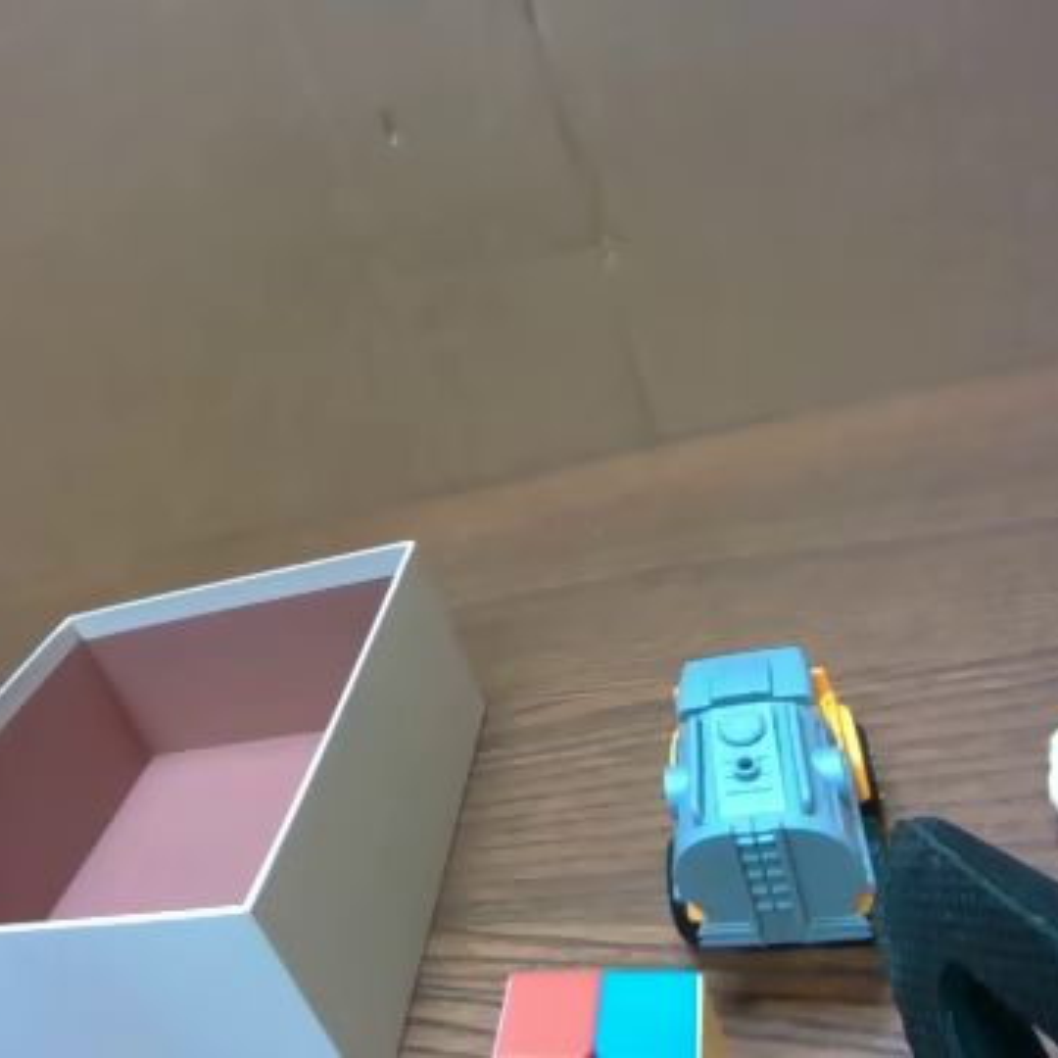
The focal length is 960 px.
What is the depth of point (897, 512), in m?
0.45
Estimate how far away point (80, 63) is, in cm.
60.2
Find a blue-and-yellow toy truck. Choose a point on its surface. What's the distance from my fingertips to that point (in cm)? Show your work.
Where the fingertips would meet: pixel (410, 875), depth ≈ 9.5 cm
Blue-and-yellow toy truck: pixel (768, 780), depth ≈ 24.8 cm
Ahead = object depth - fingertip depth = 24.8 - 9.5 = 15.3 cm
Right of the fingertips ≈ 9.3 cm
Down from the fingertips ≈ 3.2 cm
Total distance = √(ahead² + right² + down²) = √(15.3² + 9.3² + 3.2²) = 18.2 cm
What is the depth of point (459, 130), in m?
0.56
